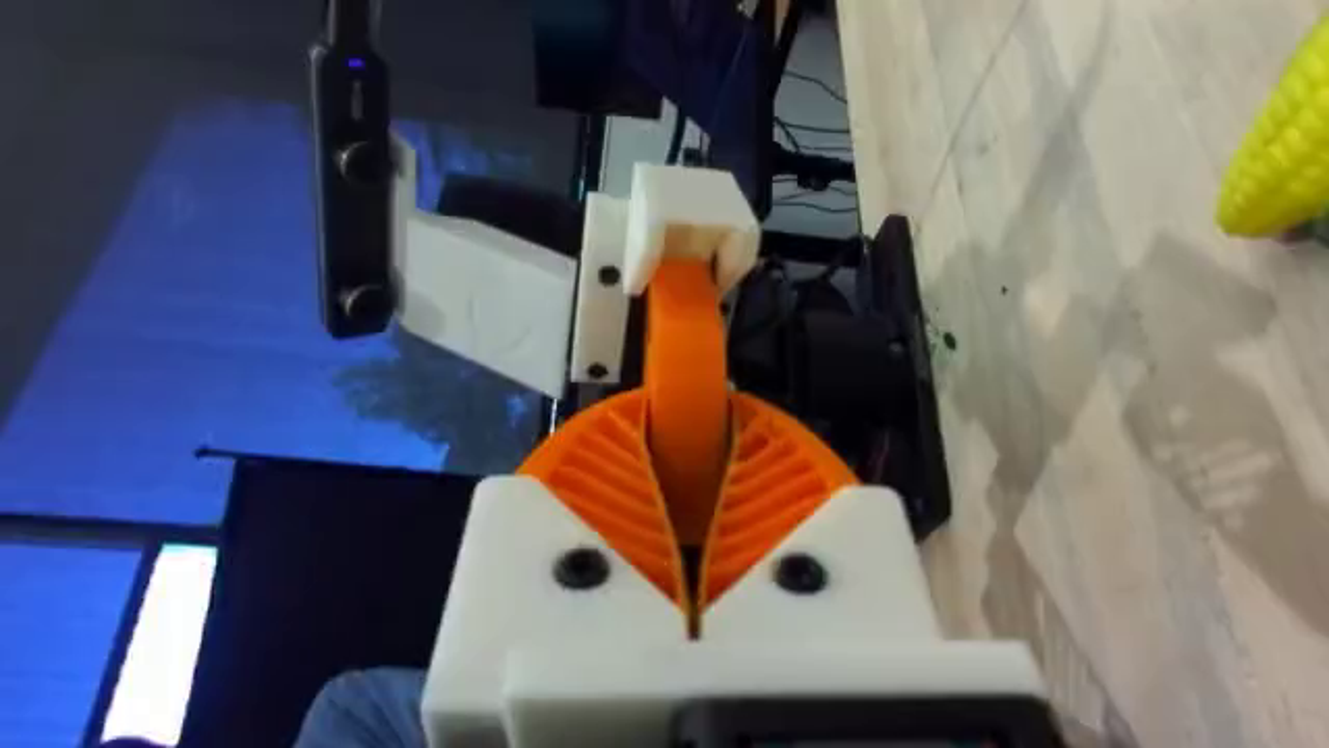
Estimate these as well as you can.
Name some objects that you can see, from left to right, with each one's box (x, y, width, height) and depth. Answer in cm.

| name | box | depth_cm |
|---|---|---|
| black monitor | [532, 0, 130, 118] | 196.5 |
| yellow corn cob | [1217, 17, 112, 220] | 18.5 |

